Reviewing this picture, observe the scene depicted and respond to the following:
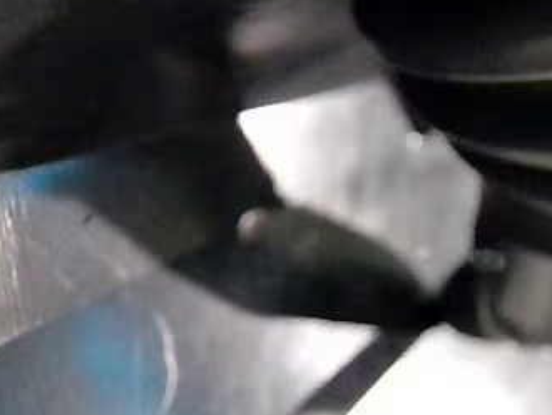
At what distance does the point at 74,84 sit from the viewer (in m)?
0.06

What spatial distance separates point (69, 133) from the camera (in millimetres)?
76

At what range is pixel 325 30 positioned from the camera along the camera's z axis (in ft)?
0.28

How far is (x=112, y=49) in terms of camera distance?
60mm

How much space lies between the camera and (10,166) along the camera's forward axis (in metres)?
0.08

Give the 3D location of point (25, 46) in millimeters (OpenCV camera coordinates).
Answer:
(-27, -17, 52)

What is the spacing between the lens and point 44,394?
8.6cm

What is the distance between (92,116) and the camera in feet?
0.24

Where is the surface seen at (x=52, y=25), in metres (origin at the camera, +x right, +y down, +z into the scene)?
(-0.023, -0.019, 0.051)

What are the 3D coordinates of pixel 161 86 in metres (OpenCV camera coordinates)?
(-0.018, -0.018, 0.077)

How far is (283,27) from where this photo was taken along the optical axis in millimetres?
76

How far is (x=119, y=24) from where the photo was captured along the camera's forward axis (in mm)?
56
